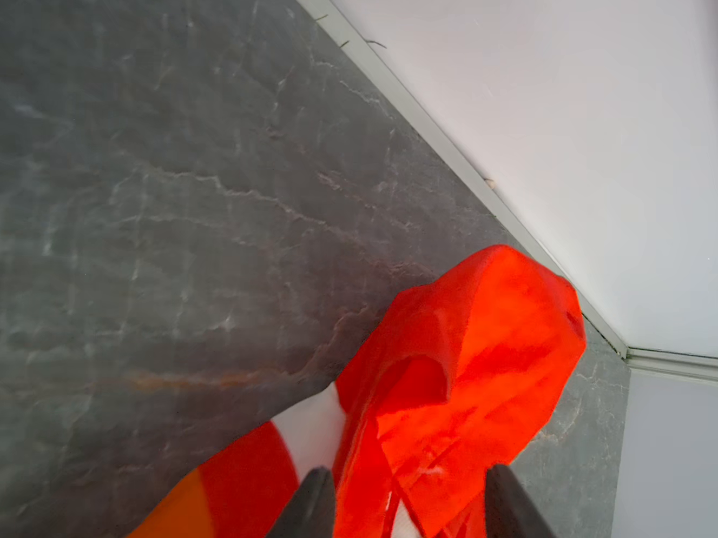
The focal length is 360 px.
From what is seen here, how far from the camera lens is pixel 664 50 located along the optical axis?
19.0cm

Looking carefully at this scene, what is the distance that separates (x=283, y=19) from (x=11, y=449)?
0.206m

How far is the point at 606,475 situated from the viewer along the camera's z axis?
0.498 m

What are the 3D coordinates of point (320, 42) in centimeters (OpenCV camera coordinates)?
(-2.0, -11.9, 21.5)

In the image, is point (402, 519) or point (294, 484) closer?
point (294, 484)

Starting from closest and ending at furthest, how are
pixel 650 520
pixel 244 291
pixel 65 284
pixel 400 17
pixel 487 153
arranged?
pixel 65 284, pixel 244 291, pixel 400 17, pixel 487 153, pixel 650 520

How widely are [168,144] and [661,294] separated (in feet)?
1.756

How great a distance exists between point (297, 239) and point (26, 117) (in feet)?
0.352

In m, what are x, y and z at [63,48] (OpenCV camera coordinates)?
(-0.106, -0.075, 0.150)

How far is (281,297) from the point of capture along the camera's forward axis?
197 millimetres

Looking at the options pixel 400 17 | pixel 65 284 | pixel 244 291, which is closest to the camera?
pixel 65 284

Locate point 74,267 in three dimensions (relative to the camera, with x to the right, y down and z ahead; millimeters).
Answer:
(-104, 0, 150)

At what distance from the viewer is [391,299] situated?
0.243m

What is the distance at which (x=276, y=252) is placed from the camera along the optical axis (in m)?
0.196

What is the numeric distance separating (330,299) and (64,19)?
0.151 meters

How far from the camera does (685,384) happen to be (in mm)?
548

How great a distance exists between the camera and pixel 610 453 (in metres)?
0.511

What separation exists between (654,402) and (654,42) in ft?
2.011

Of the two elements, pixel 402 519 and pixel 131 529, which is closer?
pixel 131 529

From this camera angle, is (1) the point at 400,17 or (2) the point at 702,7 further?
(1) the point at 400,17

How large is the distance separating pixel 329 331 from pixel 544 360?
0.127m

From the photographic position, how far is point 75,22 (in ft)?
0.499

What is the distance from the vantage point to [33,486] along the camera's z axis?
0.463 feet
